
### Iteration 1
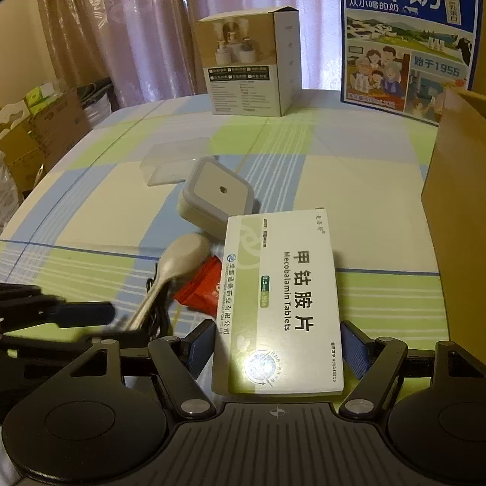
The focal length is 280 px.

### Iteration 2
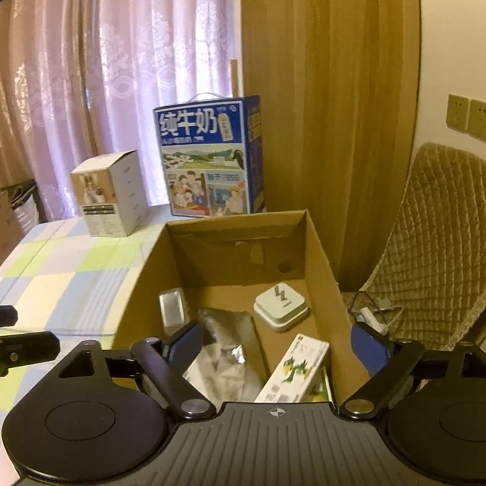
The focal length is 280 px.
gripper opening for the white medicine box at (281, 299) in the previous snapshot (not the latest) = 61 mm
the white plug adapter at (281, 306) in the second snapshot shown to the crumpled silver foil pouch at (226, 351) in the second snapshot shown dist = 119 mm
